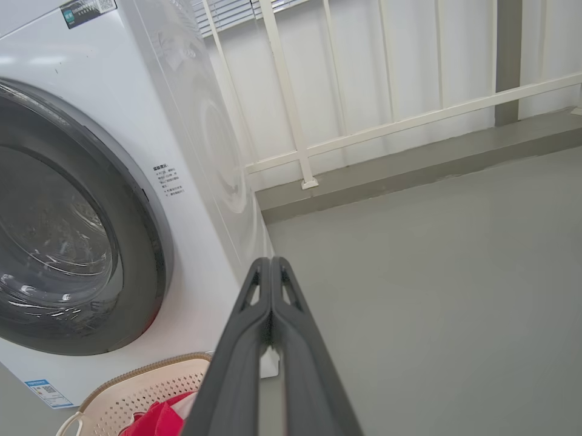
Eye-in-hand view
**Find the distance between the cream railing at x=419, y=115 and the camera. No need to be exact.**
1.32 m

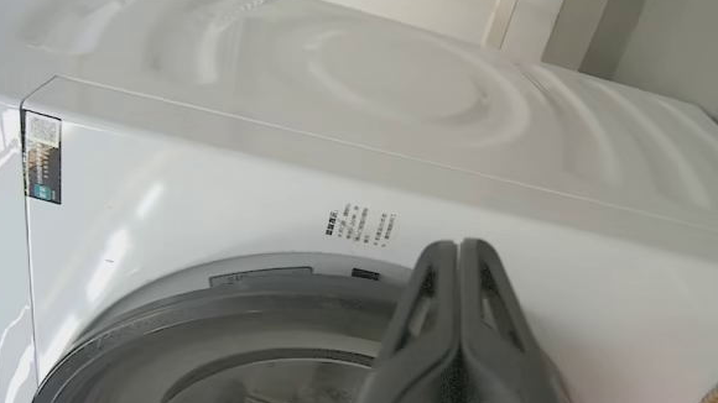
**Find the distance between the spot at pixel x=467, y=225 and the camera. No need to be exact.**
0.42 m

